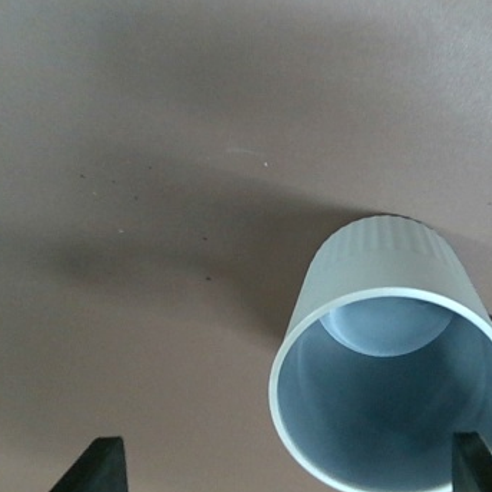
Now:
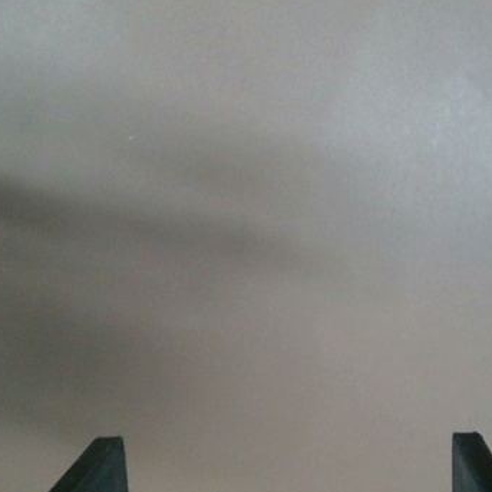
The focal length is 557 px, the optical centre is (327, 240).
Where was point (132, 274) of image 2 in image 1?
out of view
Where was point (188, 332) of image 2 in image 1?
out of view
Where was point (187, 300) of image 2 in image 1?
out of view
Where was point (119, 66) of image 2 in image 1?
out of view
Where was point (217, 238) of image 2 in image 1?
out of view
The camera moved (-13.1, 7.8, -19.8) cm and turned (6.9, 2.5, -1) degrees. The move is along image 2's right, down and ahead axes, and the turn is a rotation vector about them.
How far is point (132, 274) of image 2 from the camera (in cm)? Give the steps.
In image 1: out of view, so can't triangulate
Depth ≈ 49.0 cm
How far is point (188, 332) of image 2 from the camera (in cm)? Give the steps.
In image 1: out of view, so can't triangulate
Depth ≈ 50.0 cm
